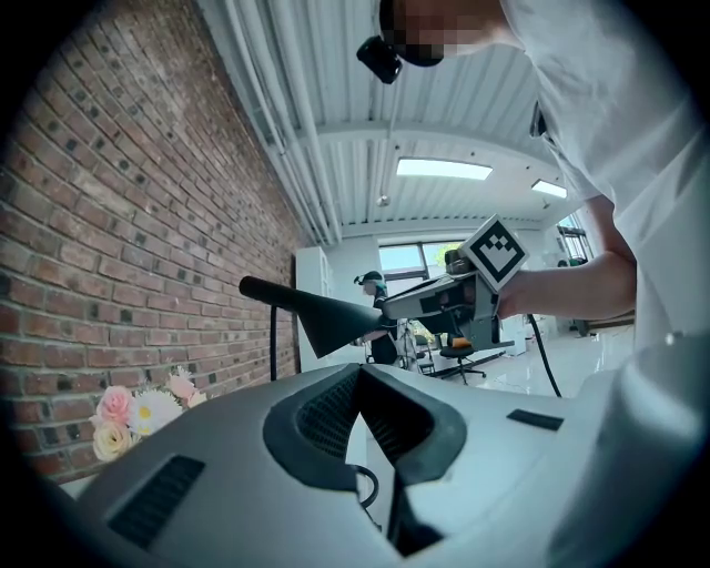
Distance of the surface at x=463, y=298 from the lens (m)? 0.186 m
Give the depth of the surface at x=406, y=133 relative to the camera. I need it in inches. 49.4 in
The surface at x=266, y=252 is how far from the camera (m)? 1.180 m
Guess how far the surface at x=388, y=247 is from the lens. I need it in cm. 345.8 cm
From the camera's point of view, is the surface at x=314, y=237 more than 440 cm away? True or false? false
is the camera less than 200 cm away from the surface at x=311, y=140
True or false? true
